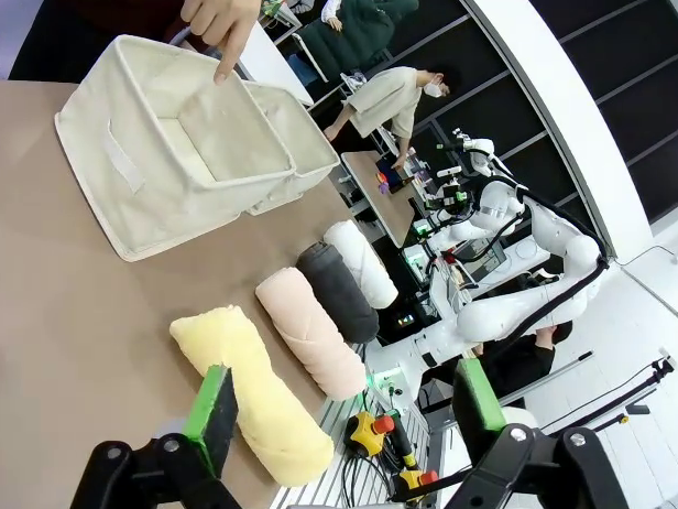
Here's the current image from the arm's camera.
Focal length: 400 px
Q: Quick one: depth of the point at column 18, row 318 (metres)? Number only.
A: 0.25
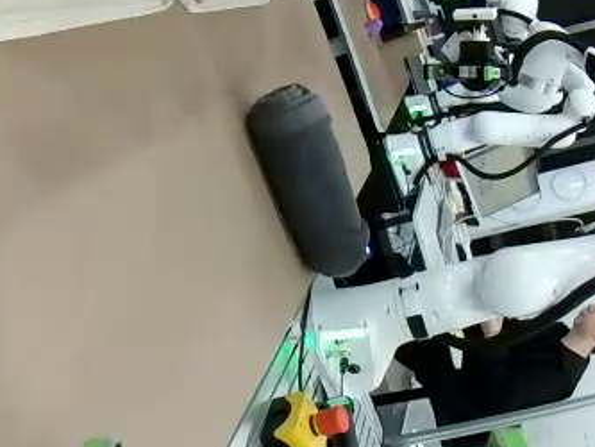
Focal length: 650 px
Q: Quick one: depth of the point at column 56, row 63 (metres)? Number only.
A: 0.38
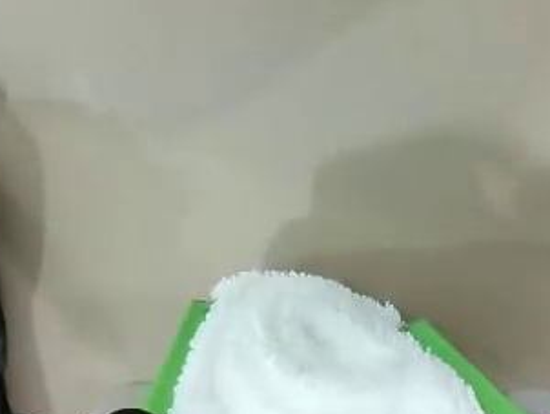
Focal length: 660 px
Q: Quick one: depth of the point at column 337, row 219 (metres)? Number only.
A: 0.16
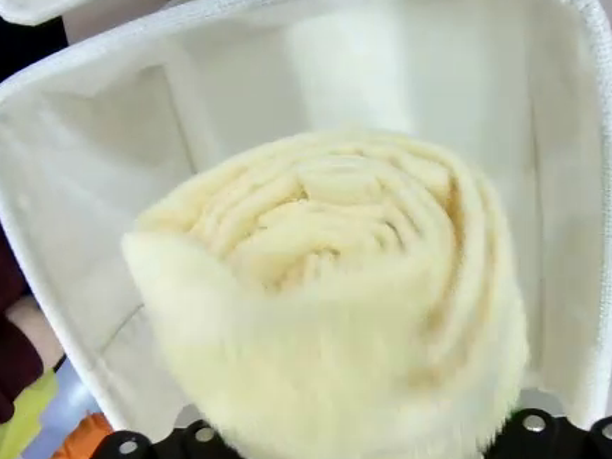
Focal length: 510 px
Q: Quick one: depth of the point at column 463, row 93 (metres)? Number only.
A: 0.24
